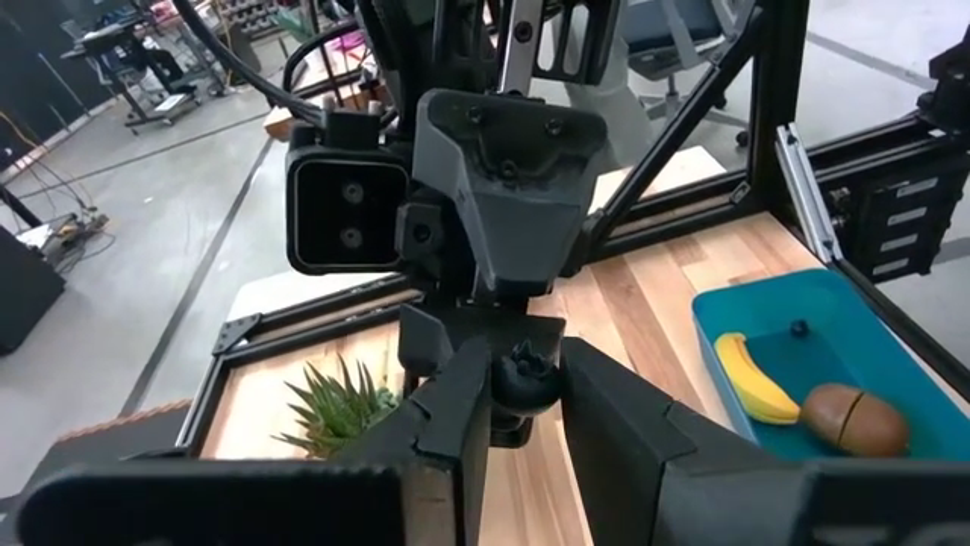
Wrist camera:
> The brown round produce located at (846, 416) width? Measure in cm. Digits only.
4.4
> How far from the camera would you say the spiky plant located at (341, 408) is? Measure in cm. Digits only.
43.8
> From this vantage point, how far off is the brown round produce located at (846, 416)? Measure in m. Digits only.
0.362
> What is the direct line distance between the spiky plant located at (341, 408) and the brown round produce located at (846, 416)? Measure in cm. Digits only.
40.5
